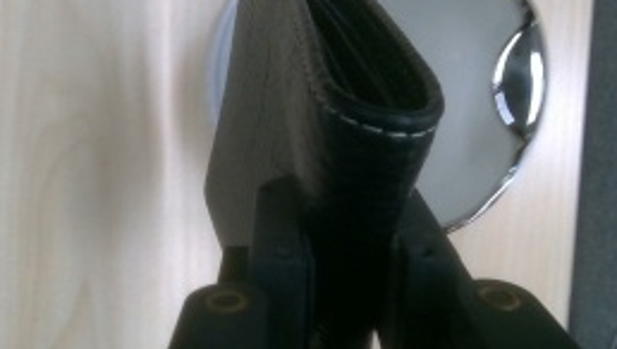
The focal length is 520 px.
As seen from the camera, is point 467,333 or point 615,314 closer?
point 467,333

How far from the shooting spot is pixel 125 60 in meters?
0.25

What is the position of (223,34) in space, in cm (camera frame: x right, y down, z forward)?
(-4.3, -7.0, 25.9)

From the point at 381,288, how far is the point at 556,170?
13.48 inches

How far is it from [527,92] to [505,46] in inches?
0.80

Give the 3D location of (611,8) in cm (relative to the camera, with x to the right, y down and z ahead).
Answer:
(78.4, -43.2, 138.7)

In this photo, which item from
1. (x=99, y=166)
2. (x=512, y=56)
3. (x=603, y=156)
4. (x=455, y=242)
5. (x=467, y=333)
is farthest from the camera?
(x=603, y=156)

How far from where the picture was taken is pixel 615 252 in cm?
149.8

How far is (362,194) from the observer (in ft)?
0.26

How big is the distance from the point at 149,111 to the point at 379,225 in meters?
0.20

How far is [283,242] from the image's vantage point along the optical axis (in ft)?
0.27

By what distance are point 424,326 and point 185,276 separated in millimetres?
214

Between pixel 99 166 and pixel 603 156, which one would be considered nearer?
pixel 99 166

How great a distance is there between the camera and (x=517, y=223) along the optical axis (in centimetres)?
37.4

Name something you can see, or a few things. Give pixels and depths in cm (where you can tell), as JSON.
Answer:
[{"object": "folded wallet", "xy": [321, 135], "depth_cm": 7.7}, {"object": "bowl", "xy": [477, 75]}]

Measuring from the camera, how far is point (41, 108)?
237mm

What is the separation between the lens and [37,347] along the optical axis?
245 mm

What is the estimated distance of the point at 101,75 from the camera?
0.25 metres
